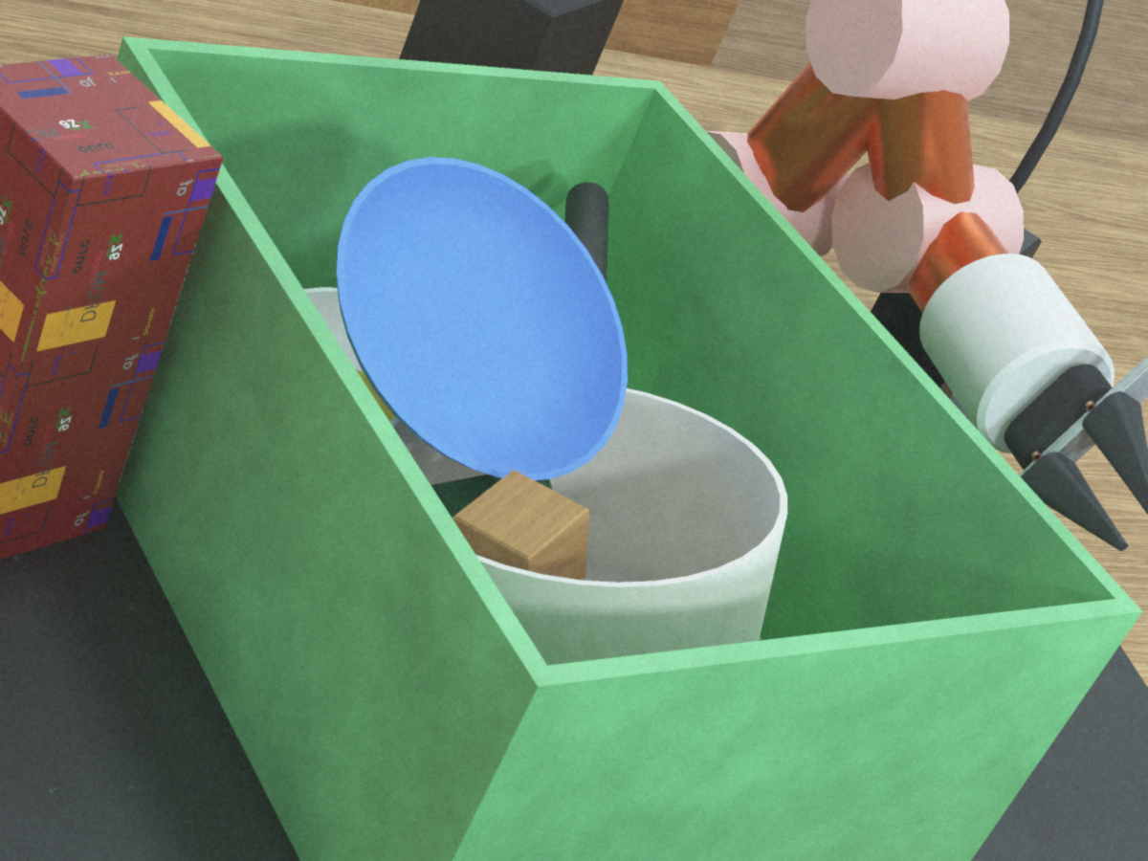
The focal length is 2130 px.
the bowl at <480, 319> z-depth:
92.7 centimeters.
pixel <658, 426> z-depth:
93.9 centimeters.
pixel <447, 681> z-depth:
73.5 centimeters.
pixel <938, 69> z-depth:
102.5 centimeters.
pixel <514, 350> z-depth:
93.3 centimeters.
